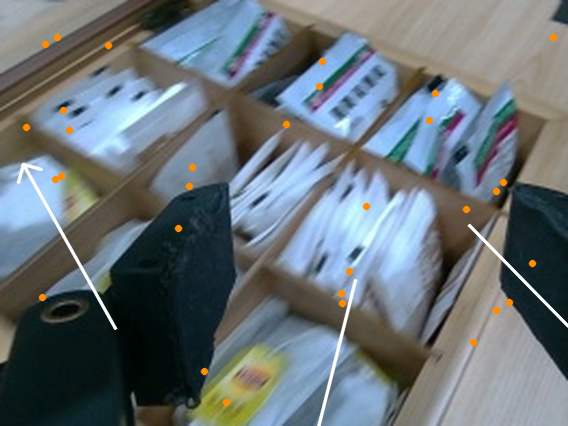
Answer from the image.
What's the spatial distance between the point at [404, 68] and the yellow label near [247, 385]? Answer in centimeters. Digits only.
17.7

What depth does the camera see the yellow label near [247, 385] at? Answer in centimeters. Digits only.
15.6

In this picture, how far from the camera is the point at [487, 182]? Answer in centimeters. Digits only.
20.4

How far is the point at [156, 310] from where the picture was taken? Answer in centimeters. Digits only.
7.1

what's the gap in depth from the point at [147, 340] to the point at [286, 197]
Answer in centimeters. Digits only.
12.1

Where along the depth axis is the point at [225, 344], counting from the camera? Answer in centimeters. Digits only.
17.1

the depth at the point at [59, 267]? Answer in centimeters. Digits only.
18.5

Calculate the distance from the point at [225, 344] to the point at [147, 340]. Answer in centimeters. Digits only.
10.2

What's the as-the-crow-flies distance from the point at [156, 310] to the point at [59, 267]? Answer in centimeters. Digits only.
13.1

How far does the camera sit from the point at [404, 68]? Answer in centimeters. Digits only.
24.4

